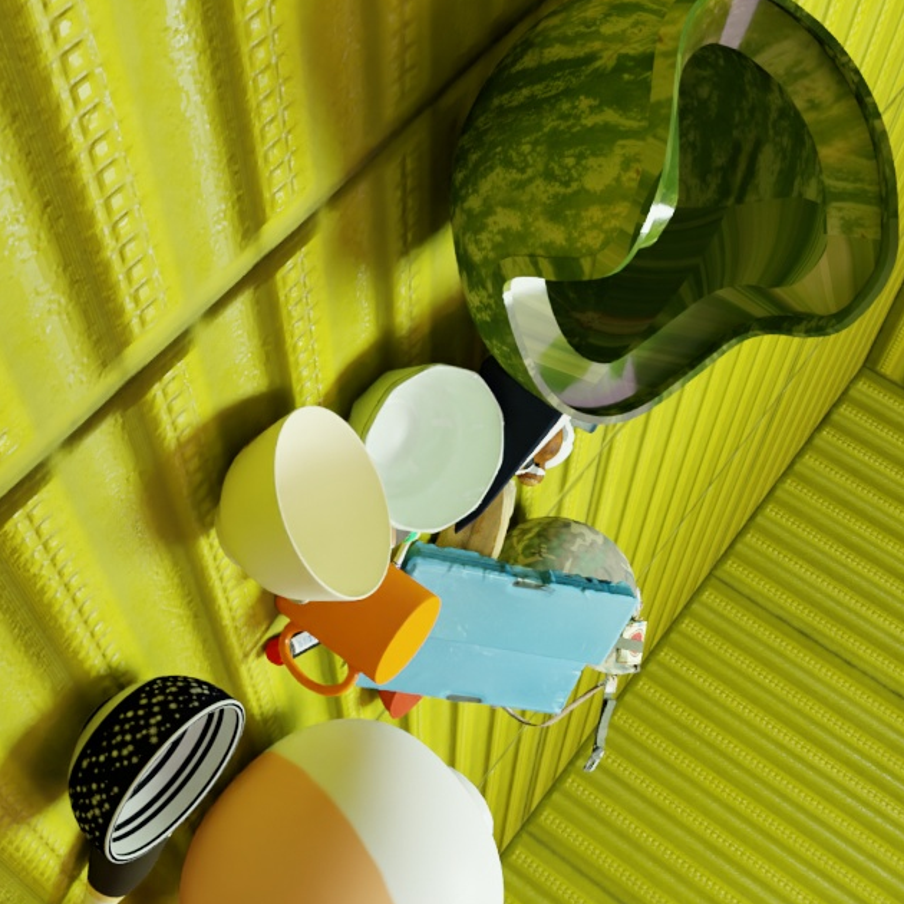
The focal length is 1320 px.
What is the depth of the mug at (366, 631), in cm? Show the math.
Opposite edges: (276, 654), (440, 607)
Actual size ≈ 12.6 cm
Size in pixels = √((440 - 276)² + (654 - 607)²) = 171 px
Distance = focal length × actual size / size in pixels = 1320 × 12.6 / 171 = 97.3 cm
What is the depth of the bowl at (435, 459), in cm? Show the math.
Opposite edges: (425, 364), (425, 533)
Actual size ≈ 11.5 cm
Size in pixels = 533 - 364 = 169 px
Distance = focal length × actual size / size in pixels = 1320 × 11.5 / 169 = 89.8 cm
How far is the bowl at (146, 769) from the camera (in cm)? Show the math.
Opposite edges: (216, 686), (86, 838)
Actual size ≈ 12.5 cm
Size in pixels = √((216 - 86)² + (838 - 686)²) = 200 px
Distance = focal length × actual size / size in pixels = 1320 × 12.5 / 200 = 82.5 cm
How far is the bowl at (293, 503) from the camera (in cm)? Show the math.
Opposite edges: (302, 406), (302, 603)
Actual size ≈ 11.8 cm
Size in pixels = 603 - 406 = 197 px
Distance = focal length × actual size / size in pixels = 1320 × 11.8 / 197 = 79.1 cm
